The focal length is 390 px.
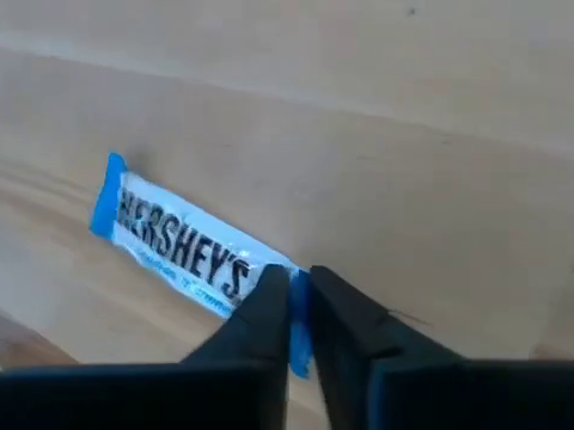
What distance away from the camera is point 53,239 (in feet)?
0.399

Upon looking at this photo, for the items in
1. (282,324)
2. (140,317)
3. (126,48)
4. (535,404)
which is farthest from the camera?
(140,317)

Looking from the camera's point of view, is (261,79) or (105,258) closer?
(261,79)

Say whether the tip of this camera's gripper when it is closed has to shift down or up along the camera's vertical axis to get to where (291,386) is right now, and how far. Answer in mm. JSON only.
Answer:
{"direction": "down", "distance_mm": 24}

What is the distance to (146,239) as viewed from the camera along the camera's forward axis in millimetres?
105

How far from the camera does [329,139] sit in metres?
0.077

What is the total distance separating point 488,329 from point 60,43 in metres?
0.121

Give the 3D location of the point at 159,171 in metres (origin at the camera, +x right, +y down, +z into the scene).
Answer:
(-0.032, -0.011, 0.097)

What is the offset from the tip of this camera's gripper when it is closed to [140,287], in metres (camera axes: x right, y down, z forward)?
(-0.048, 0.002, 0.001)

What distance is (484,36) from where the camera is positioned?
0.206ft

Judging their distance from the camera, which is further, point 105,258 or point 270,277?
point 105,258

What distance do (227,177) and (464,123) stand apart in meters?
0.049

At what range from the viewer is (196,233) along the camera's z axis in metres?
0.098

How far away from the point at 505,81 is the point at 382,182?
25 mm

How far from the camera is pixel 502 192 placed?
0.067 meters

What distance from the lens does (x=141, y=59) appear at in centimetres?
9.0

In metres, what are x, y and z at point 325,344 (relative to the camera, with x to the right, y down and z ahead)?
(0.008, 0.028, 0.085)

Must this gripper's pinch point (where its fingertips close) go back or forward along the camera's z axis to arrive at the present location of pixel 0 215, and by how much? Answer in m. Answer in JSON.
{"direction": "forward", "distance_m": 0.021}

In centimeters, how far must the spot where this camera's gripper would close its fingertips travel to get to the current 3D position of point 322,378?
2.7

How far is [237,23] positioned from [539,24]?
0.053 metres

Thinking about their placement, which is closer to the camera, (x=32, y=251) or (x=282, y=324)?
(x=282, y=324)

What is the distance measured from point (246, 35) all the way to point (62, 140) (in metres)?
0.066

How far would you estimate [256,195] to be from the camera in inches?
3.42

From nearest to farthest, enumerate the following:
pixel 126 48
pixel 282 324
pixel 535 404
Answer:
pixel 535 404, pixel 282 324, pixel 126 48

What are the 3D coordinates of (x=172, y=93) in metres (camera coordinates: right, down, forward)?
(-0.027, -0.028, 0.089)

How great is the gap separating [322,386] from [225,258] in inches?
1.50

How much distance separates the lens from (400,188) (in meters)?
0.074
